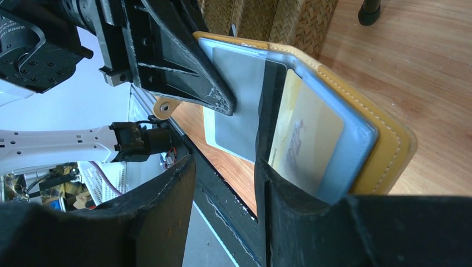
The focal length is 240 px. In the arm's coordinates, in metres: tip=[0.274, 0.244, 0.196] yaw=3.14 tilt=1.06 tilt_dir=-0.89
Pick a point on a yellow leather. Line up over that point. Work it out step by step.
Yellow leather: pixel (394, 149)
Spot straight below the gripper: (265, 151)
Offset right in the image ≈ 0.090 m
Offset up in the image ≈ 0.019 m
Image right, in the arm's axes = (cos(yaw), sin(yaw)) = (cos(3.14), sin(3.14)) = (-1.000, 0.002)
Image up, in the arm's axes = (-sin(yaw), cos(yaw)) = (-0.002, -1.000)
Move = offset right × image right + offset up × image up = 0.090 × (-1.000, 0.002) + 0.019 × (-0.002, -1.000) = (-0.090, -0.019) m
Target = tip + move = (0.274, 0.244) + (-0.090, -0.019) = (0.184, 0.225) m
Length of the move = √((-0.090)² + (-0.019)²) = 0.092 m
Lined up before the move (within 0.02 m)? 0.092 ≥ 0.02, so no
